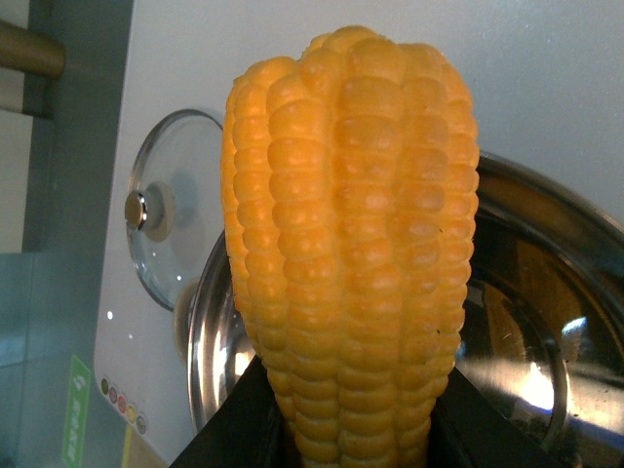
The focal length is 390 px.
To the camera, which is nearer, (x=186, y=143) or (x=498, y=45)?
(x=498, y=45)

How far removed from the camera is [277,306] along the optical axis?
6.7 cm

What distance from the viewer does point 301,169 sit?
0.063 metres

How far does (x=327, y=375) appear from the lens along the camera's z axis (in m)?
0.065

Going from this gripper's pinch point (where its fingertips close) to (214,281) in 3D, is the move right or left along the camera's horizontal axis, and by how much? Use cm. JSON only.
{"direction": "left", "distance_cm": 6.5}

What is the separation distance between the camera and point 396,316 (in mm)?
64

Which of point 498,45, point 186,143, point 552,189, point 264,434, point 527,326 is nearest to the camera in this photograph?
point 264,434

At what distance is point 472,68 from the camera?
26.0 centimetres

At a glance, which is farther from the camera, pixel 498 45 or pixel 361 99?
pixel 498 45

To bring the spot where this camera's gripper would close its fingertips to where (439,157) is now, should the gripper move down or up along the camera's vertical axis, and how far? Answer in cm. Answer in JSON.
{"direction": "up", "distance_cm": 3.6}

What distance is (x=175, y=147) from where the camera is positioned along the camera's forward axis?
0.462 meters

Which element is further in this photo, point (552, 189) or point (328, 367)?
point (552, 189)

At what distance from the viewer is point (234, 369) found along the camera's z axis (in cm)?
23.1

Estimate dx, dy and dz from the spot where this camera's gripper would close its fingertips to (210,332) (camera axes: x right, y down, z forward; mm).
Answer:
(-68, 33, 129)

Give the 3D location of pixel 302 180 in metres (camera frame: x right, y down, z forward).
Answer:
(-0.002, -0.009, 0.063)

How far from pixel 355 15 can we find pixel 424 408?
327 mm

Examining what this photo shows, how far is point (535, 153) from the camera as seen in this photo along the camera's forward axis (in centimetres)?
23.8

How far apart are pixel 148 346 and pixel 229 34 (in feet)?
1.274

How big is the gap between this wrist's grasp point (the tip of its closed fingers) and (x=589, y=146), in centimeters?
20.9

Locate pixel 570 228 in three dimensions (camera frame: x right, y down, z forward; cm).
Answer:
(7.9, -0.3, 11.7)

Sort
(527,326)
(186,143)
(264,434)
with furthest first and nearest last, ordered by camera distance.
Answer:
(186,143)
(527,326)
(264,434)

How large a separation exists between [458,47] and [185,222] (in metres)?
0.327

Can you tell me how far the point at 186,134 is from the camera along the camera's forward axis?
17.62 inches

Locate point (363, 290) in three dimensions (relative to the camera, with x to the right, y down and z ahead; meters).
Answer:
(0.008, 0.008, 0.062)

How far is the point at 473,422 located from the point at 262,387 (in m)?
0.036
